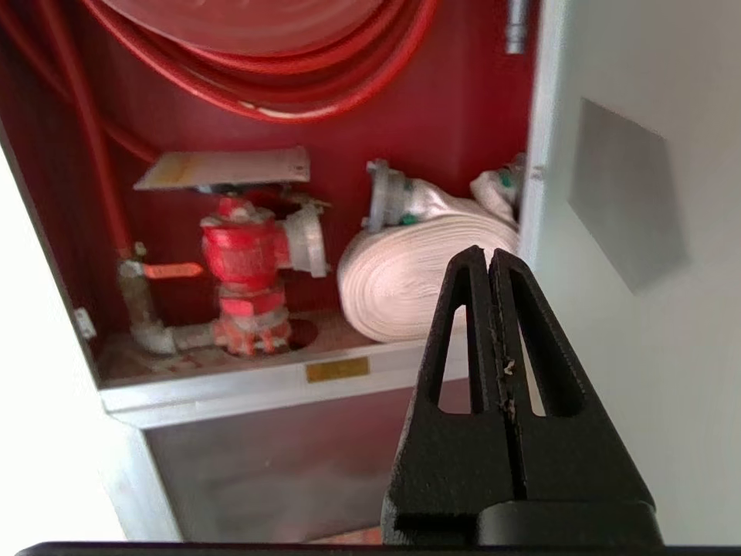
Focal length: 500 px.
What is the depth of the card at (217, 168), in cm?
60.6
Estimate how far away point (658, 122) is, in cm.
43.9
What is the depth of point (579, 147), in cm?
56.0
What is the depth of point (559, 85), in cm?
58.4
